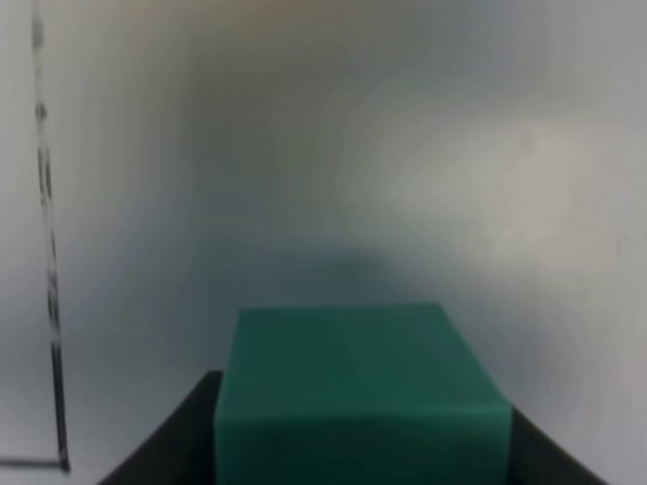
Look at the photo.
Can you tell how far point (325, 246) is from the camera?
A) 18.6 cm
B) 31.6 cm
A) 18.6 cm
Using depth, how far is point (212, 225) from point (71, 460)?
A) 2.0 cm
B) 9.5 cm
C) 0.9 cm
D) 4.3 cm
B) 9.5 cm
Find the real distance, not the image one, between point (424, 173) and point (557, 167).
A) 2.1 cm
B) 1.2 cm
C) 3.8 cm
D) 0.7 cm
C) 3.8 cm
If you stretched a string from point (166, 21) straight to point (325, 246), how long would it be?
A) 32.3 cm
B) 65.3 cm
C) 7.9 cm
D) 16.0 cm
C) 7.9 cm
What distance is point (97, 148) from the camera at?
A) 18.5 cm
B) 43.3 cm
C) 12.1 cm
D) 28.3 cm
A) 18.5 cm
